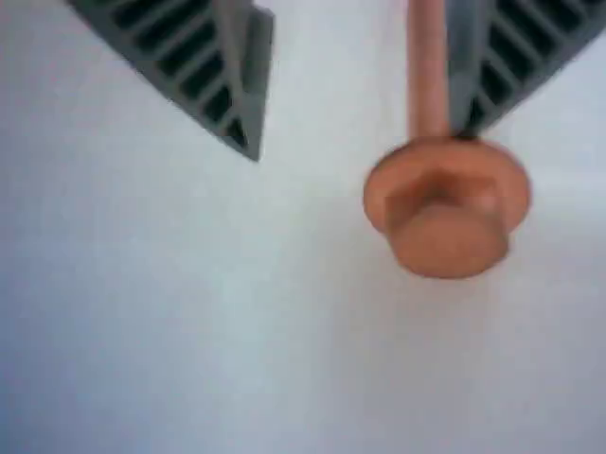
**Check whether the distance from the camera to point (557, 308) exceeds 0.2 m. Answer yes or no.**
No

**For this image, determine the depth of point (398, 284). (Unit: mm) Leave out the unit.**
163

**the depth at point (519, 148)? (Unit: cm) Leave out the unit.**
13.7

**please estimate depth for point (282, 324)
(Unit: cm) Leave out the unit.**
17.4

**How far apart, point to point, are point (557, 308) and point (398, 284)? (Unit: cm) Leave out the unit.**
6.4

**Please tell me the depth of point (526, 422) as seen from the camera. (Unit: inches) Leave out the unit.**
7.9

